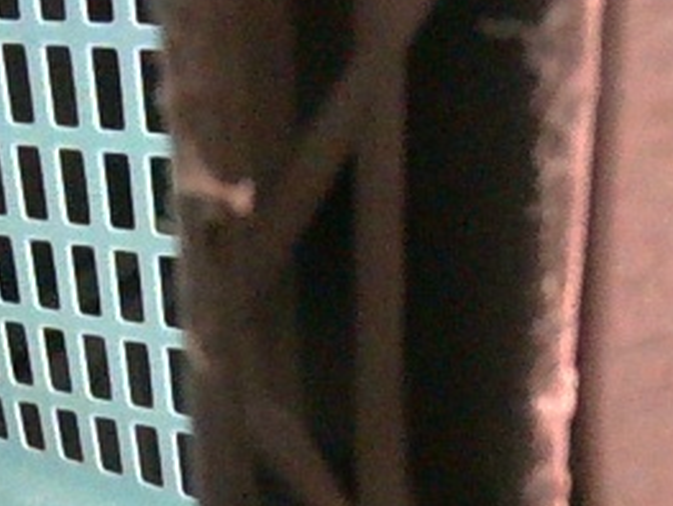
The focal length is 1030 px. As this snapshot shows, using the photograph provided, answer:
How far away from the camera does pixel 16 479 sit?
344 mm

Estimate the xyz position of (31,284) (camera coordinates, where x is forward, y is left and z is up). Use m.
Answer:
(0.334, 0.097, -0.011)

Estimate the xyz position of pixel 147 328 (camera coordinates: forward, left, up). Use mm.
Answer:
(320, 58, -24)

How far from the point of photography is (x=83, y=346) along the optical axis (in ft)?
1.088

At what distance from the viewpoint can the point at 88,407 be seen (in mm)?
338

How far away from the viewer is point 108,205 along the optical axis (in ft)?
1.027

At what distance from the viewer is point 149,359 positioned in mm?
325

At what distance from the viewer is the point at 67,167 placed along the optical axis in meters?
0.316

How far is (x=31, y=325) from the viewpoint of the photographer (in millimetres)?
337

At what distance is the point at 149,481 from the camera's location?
1.090ft

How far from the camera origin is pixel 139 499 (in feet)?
1.080
